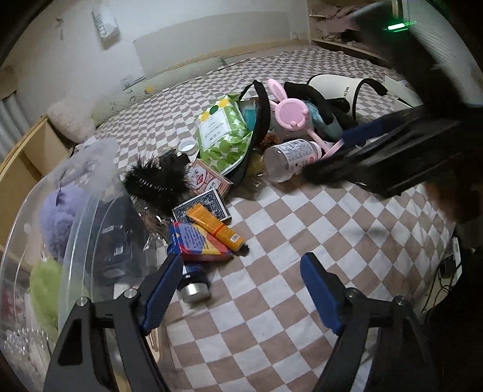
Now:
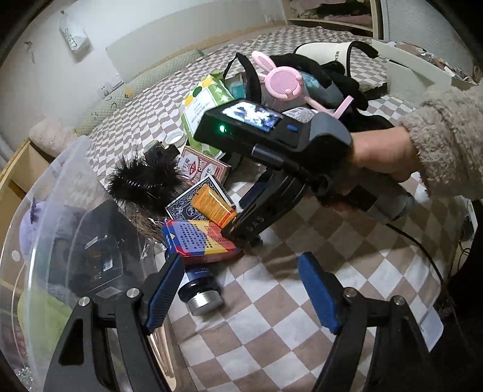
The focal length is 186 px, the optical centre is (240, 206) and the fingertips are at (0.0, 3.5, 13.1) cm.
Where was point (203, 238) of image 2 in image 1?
[202, 240]
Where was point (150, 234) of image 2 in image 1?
[155, 229]
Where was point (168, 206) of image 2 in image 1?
[175, 209]
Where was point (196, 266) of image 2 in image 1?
[193, 262]
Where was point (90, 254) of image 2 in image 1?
[105, 239]
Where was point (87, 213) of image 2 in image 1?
[105, 203]
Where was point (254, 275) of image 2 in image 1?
[238, 277]
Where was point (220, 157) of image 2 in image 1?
[225, 174]
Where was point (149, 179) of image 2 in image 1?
[161, 182]
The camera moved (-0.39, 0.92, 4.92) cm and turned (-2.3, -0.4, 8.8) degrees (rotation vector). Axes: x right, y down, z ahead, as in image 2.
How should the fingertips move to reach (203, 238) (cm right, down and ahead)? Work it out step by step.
Match in image 1: (202, 240)
Lens distortion: small
Corrected for the turn = (202, 240) rotated by (2.3, 0.4, -8.8) degrees = (209, 238)
Disparity in x = 209 - 203 = 6 px, too small to triangulate
Depth by eye ≈ 21.4 cm
Right of the camera = (x - centre x) × depth / focal length = (203 - 240) × 21.4 / 186 = -4.3 cm
Down from the camera = (y - centre y) × depth / focal length = (238 - 206) × 21.4 / 186 = 3.7 cm
From the fingertips = (right, down, depth) - fingertips = (-4.3, 3.7, 21.4) - (0.0, 3.5, 13.1) = (-4.3, 0.2, 8.3) cm
Between the fingers? no
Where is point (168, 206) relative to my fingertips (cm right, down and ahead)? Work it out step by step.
Match in image 1: (175, 209)
Lens distortion: small
Corrected for the turn = (175, 209) rotated by (2.3, 0.4, -8.8) degrees = (177, 211)
Disparity in x = 177 - 168 = 9 px, too small to triangulate
Depth by eye ≈ 26.7 cm
Right of the camera ≈ -10.7 cm
Down from the camera ≈ 0.0 cm
From the fingertips = (right, down, depth) - fingertips = (-10.7, 0.0, 26.7) - (0.0, 3.5, 13.1) = (-10.7, -3.5, 13.6) cm
Between the fingers? no
